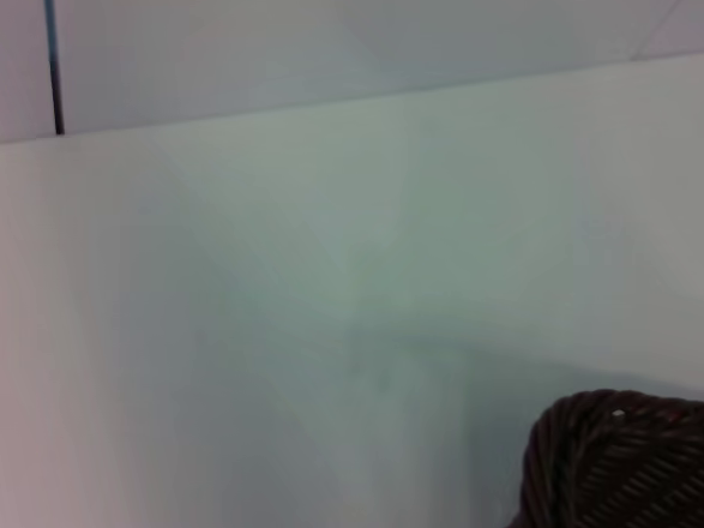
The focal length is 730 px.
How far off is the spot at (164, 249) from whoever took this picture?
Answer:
Around 35.0 cm.
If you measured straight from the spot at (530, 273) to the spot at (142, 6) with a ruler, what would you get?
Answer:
Around 23.8 cm.
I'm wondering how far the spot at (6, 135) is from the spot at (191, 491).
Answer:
Around 19.3 cm.
